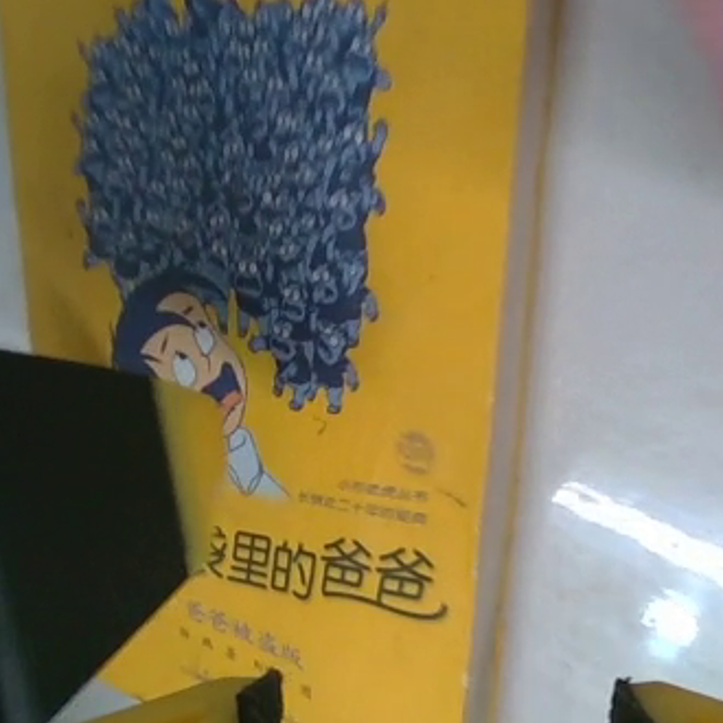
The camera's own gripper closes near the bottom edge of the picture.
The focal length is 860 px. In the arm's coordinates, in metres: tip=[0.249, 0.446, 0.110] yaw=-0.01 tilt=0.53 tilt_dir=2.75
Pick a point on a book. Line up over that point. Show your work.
Book: at (274, 93)
Spot straight below the gripper: (665, 473)
Offset right in the image ≈ -0.081 m
Offset up in the image ≈ 0.073 m
Image right, in the arm's axes = (cos(yaw), sin(yaw)) = (cos(-0.01), sin(-0.01)) = (1.000, -0.010)
Image up, in the arm's axes = (-sin(yaw), cos(yaw)) = (0.010, 1.000)
Move = offset right · image right + offset up · image up = -0.081 · (1.000, -0.010) + 0.073 · (0.010, 1.000) = (-0.080, 0.074) m
New position = tip + move = (0.249, 0.446) + (-0.080, 0.074) = (0.169, 0.520) m
Distance to move = √((-0.080)² + 0.074²) = 0.109 m
Lined up already (within 0.02 m)? 0.109 ≥ 0.02, so no
